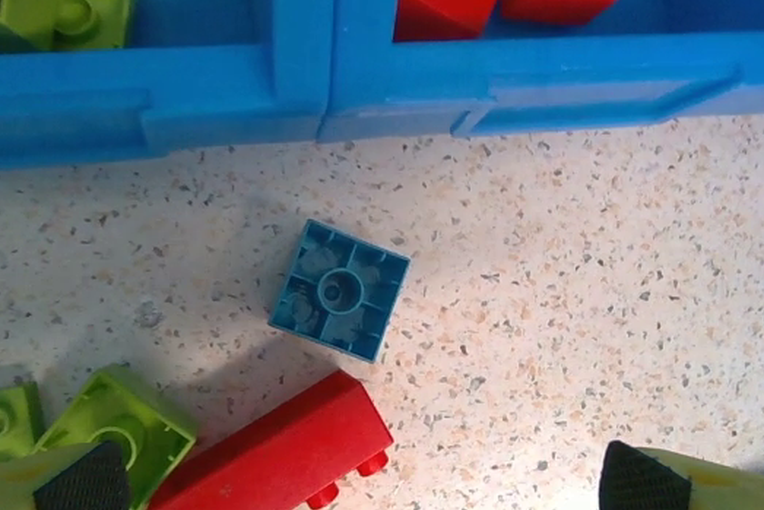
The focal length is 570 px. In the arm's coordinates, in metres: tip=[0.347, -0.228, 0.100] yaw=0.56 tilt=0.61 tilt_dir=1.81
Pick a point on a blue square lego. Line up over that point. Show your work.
Blue square lego: at (342, 288)
Going straight down, the gripper lands at: (318, 419)
Offset right in the image ≈ 0.008 m
Offset up in the image ≈ 0.035 m
Image right, in the arm's axes = (cos(yaw), sin(yaw)) = (cos(0.56), sin(0.56)) = (0.847, 0.531)
Image up, in the arm's axes = (-sin(yaw), cos(yaw)) = (-0.531, 0.847)
Move = offset right * image right + offset up * image up = 0.008 * (0.847, 0.531) + 0.035 * (-0.531, 0.847) = (-0.012, 0.034) m
Target = tip + move = (0.347, -0.228) + (-0.012, 0.034) = (0.335, -0.194) m
Distance to move = sqrt((-0.012)^2 + 0.034^2) = 0.036 m
Lined up to begin with (within 0.02 m)? 0.036 >= 0.02, so no
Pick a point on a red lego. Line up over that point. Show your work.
Red lego: at (231, 494)
Going straight down, the gripper lands at: (318, 419)
Offset right in the image ≈ -0.022 m
Offset up in the image ≈ -0.018 m
Image right, in the arm's axes = (cos(yaw), sin(yaw)) = (cos(0.56), sin(0.56)) = (0.847, 0.531)
Image up, in the arm's axes = (-sin(yaw), cos(yaw)) = (-0.531, 0.847)
Move = offset right * image right + offset up * image up = -0.022 * (0.847, 0.531) + (-0.018) * (-0.531, 0.847) = (-0.009, -0.027) m
Target = tip + move = (0.347, -0.228) + (-0.009, -0.027) = (0.338, -0.255) m
Distance to move = sqrt((-0.009)^2 + (-0.027)^2) = 0.028 m
Lined up to begin with (within 0.02 m)? 0.028 >= 0.02, so no
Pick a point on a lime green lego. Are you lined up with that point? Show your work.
Lime green lego: at (117, 406)
Going straight down, the gripper lands at: (318, 419)
Offset right in the image ≈ -0.052 m
Offset up in the image ≈ 0.003 m
Image right, in the arm's axes = (cos(yaw), sin(yaw)) = (cos(0.56), sin(0.56)) = (0.847, 0.531)
Image up, in the arm's axes = (-sin(yaw), cos(yaw)) = (-0.531, 0.847)
Move = offset right * image right + offset up * image up = -0.052 * (0.847, 0.531) + 0.003 * (-0.531, 0.847) = (-0.046, -0.025) m
Target = tip + move = (0.347, -0.228) + (-0.046, -0.025) = (0.301, -0.253) m
Distance to move = sqrt((-0.046)^2 + (-0.025)^2) = 0.052 m
Lined up (within 0.02 m)? 0.052 >= 0.02, so no
